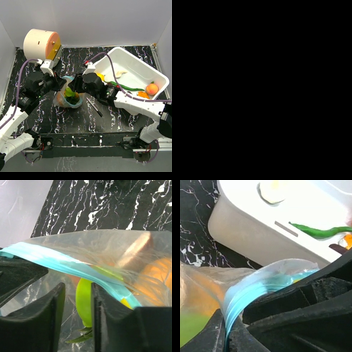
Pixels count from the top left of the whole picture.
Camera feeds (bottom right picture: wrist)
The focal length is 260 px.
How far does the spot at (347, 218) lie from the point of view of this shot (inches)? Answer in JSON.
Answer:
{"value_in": 26.1}
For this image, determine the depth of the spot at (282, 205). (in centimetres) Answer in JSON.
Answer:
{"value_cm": 57.1}
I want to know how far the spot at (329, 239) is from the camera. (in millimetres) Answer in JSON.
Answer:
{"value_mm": 601}
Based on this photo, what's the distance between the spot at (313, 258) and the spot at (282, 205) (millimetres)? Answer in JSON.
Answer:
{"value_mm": 216}
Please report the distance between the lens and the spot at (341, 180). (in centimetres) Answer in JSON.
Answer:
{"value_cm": 62.0}
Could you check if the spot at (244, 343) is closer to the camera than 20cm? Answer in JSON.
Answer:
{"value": true}
